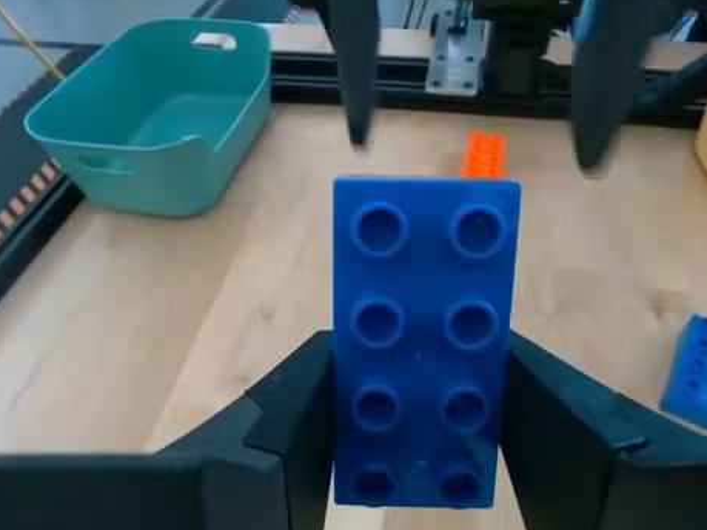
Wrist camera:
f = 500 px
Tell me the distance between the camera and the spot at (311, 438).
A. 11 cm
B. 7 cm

B

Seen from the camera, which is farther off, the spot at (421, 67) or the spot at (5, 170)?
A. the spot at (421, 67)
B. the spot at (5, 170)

B

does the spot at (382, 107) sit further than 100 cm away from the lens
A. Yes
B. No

B

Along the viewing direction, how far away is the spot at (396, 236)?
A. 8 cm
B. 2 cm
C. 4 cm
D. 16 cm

A

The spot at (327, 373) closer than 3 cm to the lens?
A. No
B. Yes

A

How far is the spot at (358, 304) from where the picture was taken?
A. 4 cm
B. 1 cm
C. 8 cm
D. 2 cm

C

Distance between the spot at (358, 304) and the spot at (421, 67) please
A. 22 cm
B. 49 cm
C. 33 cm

B

